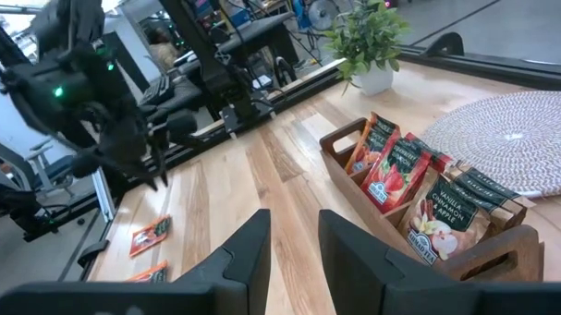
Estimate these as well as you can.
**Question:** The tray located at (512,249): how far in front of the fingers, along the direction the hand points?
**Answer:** 6.7 cm.

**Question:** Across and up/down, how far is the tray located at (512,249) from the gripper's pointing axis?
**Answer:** Right 14.9 cm, then down 6.1 cm.

